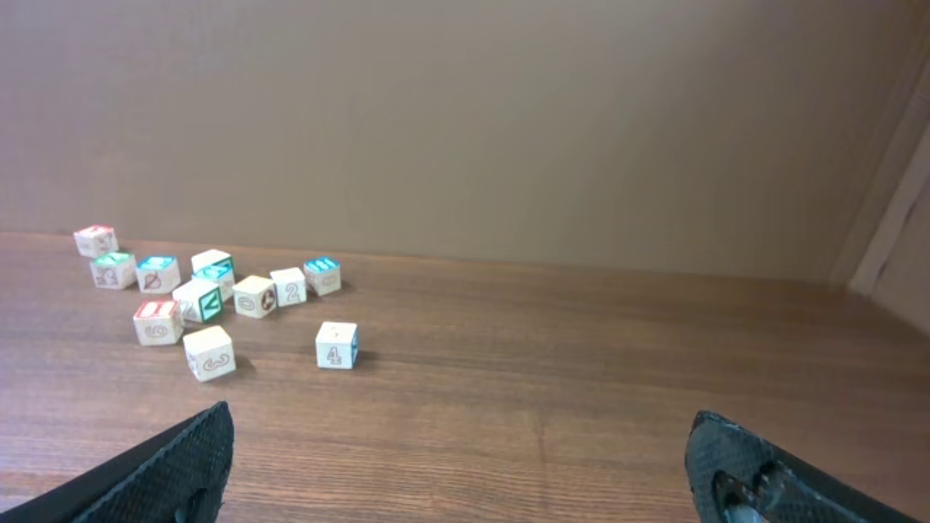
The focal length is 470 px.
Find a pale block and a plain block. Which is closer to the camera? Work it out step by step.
Pale block: at (208, 343), depth ≈ 38.3 cm
Plain block: at (288, 278), depth ≈ 49.6 cm
Depths: 38.3 < 49.6
Answer: pale block
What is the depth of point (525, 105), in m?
0.56
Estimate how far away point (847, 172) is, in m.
0.59
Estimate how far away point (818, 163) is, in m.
0.59
